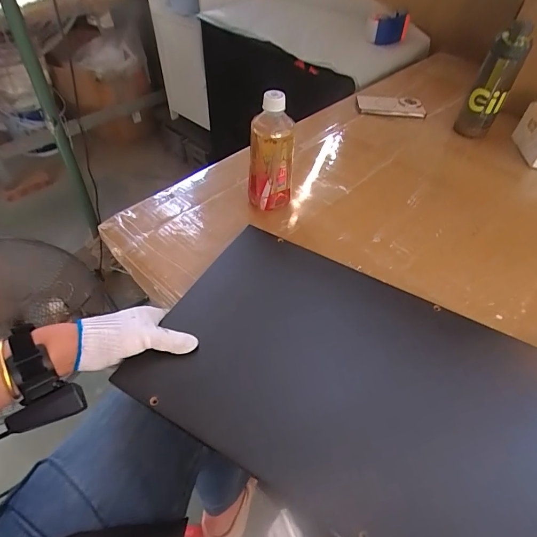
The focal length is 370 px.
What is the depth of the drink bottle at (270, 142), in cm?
56.3
